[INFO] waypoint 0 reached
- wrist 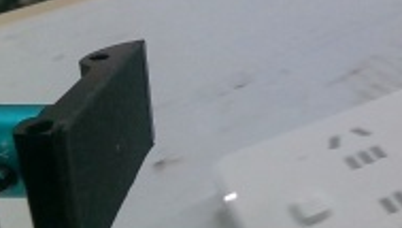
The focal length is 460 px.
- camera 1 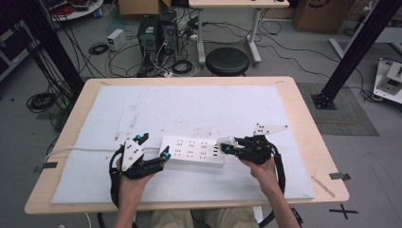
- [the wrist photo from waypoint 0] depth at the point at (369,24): 32.9 cm.
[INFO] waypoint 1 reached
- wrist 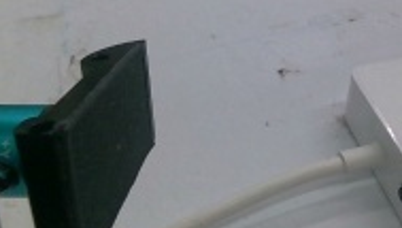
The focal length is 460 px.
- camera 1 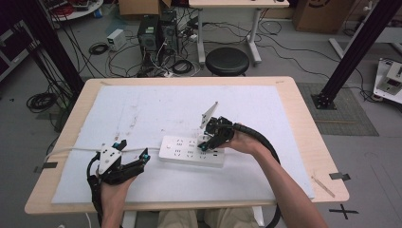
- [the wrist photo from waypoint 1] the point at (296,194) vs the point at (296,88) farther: The point at (296,88).
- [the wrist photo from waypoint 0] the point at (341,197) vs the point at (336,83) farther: The point at (336,83).
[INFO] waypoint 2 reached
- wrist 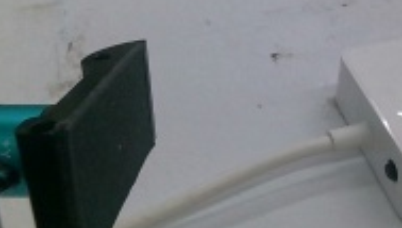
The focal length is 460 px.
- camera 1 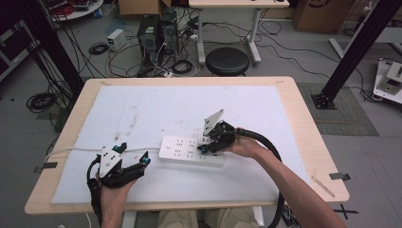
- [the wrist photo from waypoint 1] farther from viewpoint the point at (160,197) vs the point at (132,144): The point at (160,197).
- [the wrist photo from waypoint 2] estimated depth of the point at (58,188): 7.4 cm.
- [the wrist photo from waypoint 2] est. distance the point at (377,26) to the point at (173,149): 15.6 cm.
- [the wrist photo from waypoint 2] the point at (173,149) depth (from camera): 22.8 cm.
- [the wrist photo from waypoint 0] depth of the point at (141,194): 24.4 cm.
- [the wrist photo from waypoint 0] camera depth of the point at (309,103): 27.1 cm.
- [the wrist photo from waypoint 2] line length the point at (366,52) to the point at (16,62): 20.6 cm.
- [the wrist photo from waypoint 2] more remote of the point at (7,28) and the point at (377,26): The point at (7,28).
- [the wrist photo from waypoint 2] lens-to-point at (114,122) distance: 8.7 cm.
